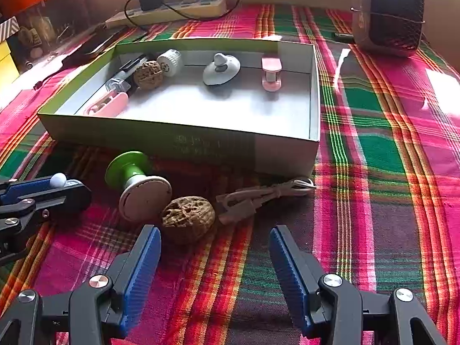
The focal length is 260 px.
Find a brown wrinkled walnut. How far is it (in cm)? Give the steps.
Location: (188, 217)
Edge pixels: (161, 220), (214, 220)
Size in the image = 214 - 161 = 53 px
Real size: about 2.8 cm
Depth = focal length * real size / size in the image = 260 * 2.8 / 53 = 13.7 cm
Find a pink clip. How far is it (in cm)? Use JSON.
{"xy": [271, 65], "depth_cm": 21.7}
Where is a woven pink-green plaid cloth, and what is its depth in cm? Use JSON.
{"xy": [423, 202], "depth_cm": 13.4}
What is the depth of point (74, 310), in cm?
5.9
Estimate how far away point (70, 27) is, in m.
0.513
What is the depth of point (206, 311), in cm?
11.5
